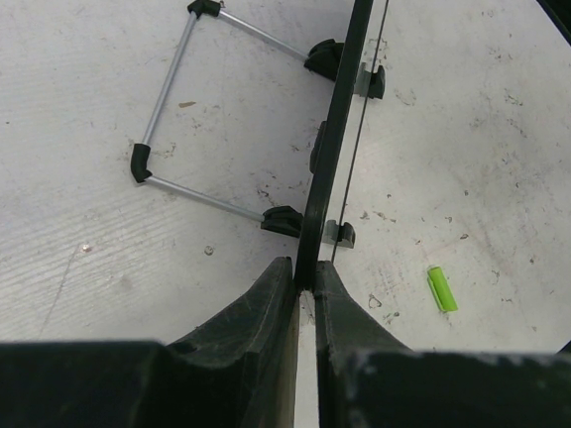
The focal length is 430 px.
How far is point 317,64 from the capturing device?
1.191 feet

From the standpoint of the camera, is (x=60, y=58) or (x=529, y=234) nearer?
(x=60, y=58)

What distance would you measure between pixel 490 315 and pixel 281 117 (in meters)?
0.271

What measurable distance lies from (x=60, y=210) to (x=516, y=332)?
0.410 metres

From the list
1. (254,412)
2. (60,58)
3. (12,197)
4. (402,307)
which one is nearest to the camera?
(254,412)

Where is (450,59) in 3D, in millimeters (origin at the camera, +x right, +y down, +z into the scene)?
(174, -162, 438)

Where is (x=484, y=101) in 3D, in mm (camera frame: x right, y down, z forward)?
(214, -121, 446)

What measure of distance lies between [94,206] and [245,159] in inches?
4.32

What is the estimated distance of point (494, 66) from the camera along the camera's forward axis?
18.22 inches

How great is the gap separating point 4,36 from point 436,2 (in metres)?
0.392

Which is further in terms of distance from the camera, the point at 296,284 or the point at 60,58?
the point at 60,58

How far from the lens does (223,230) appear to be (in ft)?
1.037

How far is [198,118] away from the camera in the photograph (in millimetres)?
324

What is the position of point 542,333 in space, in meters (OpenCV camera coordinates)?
(0.266, 0.124, 0.419)

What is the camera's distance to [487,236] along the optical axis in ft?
1.355

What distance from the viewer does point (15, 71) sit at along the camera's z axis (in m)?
0.286

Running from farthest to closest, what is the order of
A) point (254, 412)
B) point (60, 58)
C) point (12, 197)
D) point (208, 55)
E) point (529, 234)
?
point (529, 234) > point (208, 55) > point (60, 58) > point (12, 197) > point (254, 412)

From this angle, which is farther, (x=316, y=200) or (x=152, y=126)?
(x=152, y=126)

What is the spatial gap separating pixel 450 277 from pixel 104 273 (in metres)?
0.288

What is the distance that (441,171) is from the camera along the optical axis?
0.405 m

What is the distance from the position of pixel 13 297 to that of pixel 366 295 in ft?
0.799

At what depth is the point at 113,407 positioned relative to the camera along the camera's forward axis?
3.3cm

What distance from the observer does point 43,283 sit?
0.884ft
